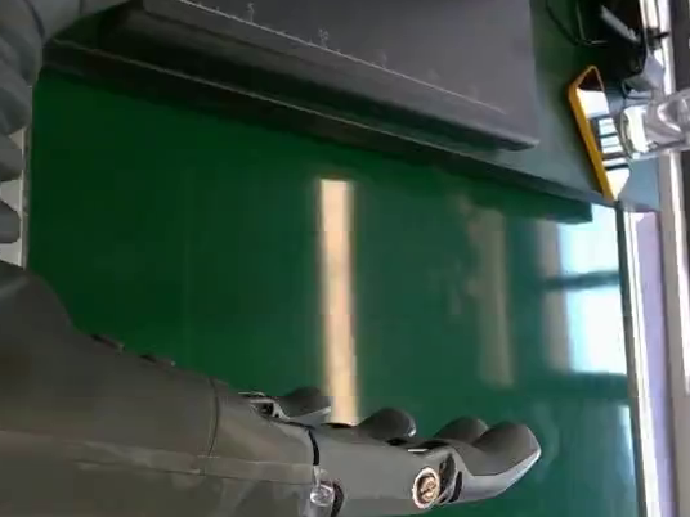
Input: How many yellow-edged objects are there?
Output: There is one yellow-edged object.
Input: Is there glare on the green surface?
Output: Yes, bright reflections show on the glossy green surface.
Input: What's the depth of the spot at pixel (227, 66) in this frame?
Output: 32.3 cm
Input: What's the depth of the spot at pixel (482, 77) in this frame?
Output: 46.1 cm
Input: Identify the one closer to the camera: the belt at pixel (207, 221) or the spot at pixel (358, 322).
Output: The belt at pixel (207, 221)
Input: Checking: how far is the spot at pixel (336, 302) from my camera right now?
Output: 44.0 cm
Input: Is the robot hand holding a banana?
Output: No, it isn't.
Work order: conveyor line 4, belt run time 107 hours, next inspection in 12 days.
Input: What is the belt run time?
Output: 107 hours
